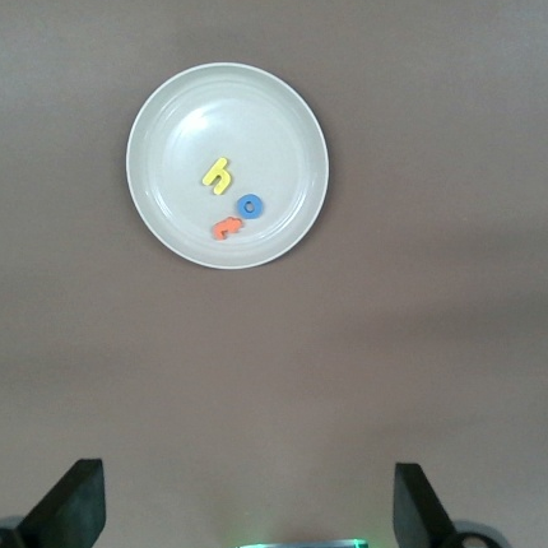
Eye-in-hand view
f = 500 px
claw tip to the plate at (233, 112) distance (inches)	15.8
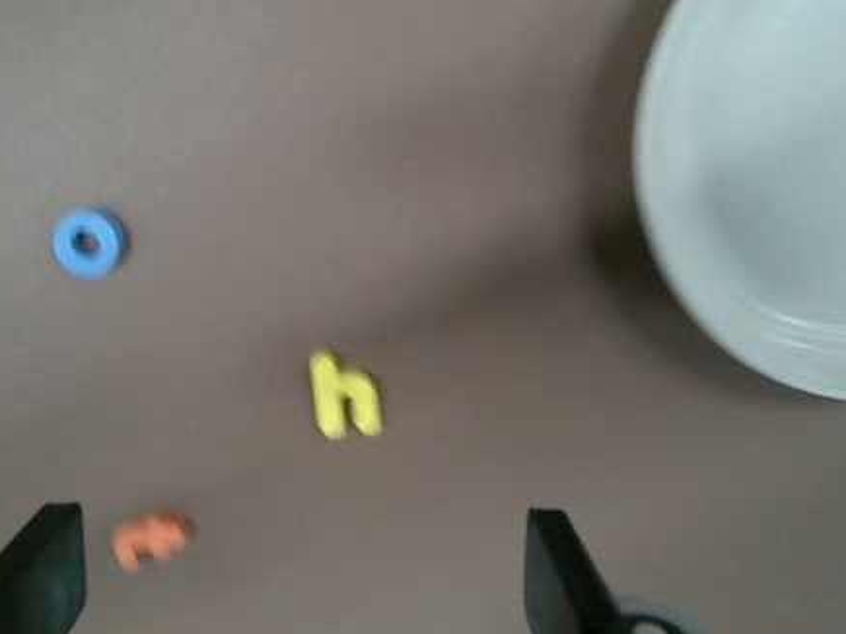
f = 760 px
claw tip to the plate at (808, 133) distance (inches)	9.0
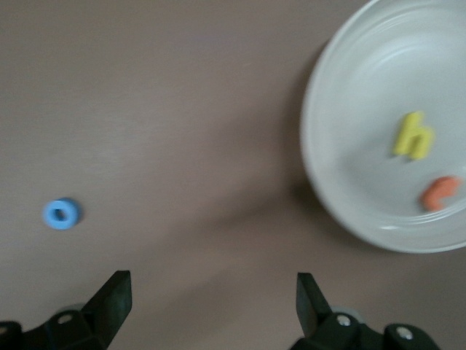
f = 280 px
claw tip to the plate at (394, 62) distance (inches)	8.0
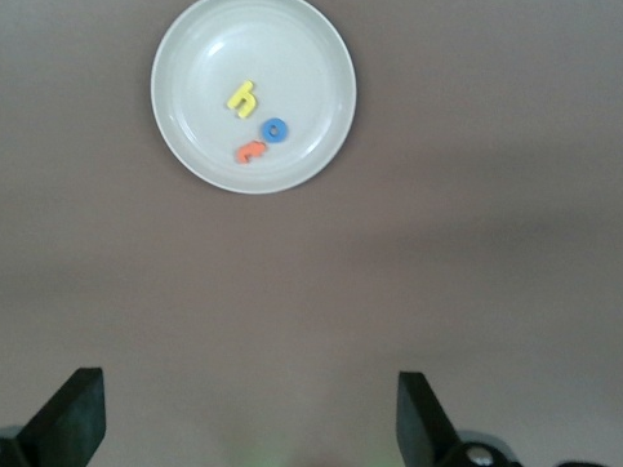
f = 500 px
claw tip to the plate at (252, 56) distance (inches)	15.2
